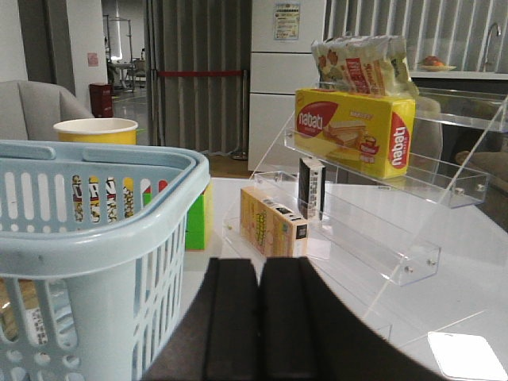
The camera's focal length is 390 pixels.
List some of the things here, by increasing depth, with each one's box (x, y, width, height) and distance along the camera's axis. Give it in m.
light blue plastic basket: [0, 140, 210, 241], 0.210 m
snack bag: [72, 175, 61, 48], 0.425 m
yellow nabati wafer box: [294, 89, 122, 90], 0.469 m
snack bag: [311, 36, 107, 62], 0.506 m
orange brown small box: [241, 186, 67, 71], 0.523 m
yellow container: [53, 117, 85, 27], 0.562 m
green box: [186, 184, 27, 66], 0.578 m
gray chair: [0, 80, 94, 61], 1.595 m

